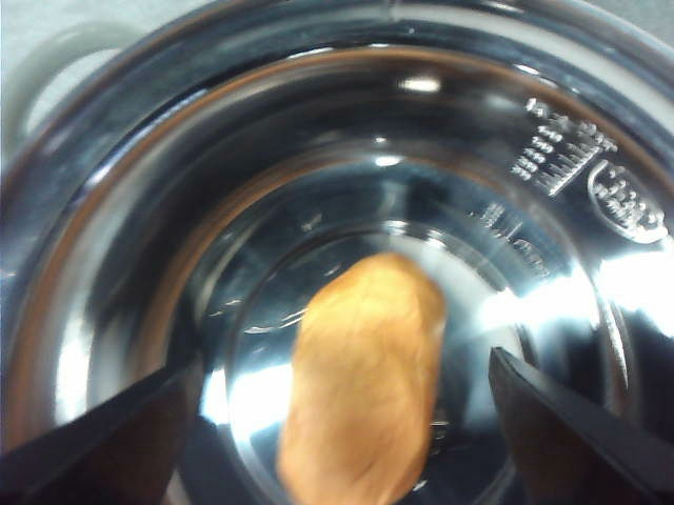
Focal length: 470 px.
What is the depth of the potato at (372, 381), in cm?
14.5
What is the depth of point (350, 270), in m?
0.159
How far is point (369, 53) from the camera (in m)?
0.141
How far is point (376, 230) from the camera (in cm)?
21.3
